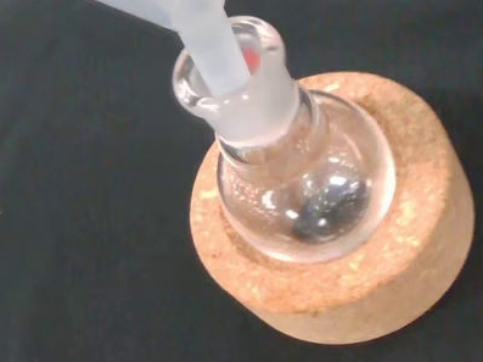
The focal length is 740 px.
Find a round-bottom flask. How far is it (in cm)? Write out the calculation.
Location: (307, 167)
Edges: (218, 185), (343, 100)
Apparent span = √((343 - 218)² + (185 - 100)²) = 151 px
Physical span ≈ 4.1 cm
Depth = focal length · physical span / apparent span = 740 · 4.1 / 151 = 20.1 cm
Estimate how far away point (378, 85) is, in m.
0.216
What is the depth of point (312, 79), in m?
0.230
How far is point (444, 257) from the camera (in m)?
0.200
